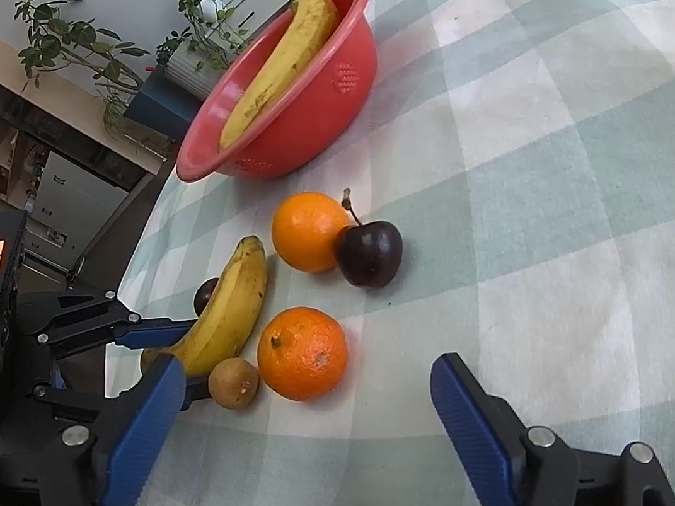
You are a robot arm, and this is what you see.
1. So between the small brown fruit located at (235, 377) and the orange located at (302, 348), which one is the smaller item in reality?
a) the orange b) the small brown fruit
b) the small brown fruit
2. For horizontal centring in the photo, must the small brown fruit located at (235, 377) travel left or right?
a) right b) left
a) right
3. Considering only the image's vertical axis, to reach the red bowl located at (323, 101), which way does the small brown fruit located at (235, 377) need to move?
a) down b) up
b) up
4. To drag the red bowl located at (323, 101) across to the orange located at (302, 348), does it go up or down in the image?
a) down b) up
a) down
